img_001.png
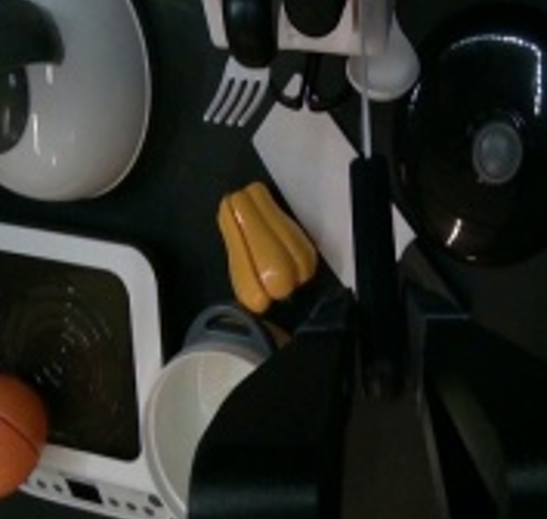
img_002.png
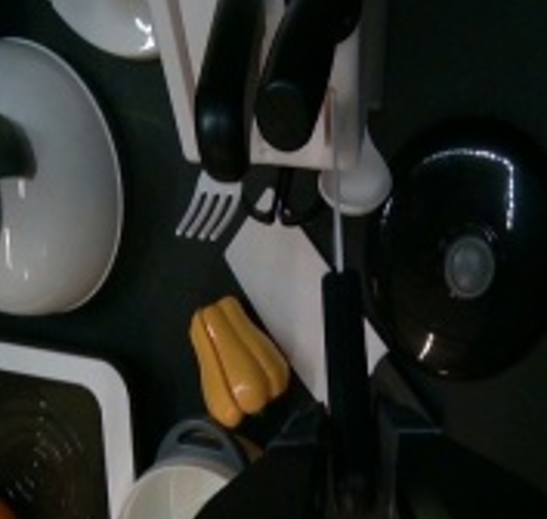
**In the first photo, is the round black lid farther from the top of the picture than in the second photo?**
no

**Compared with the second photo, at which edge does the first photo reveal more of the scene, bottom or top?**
bottom

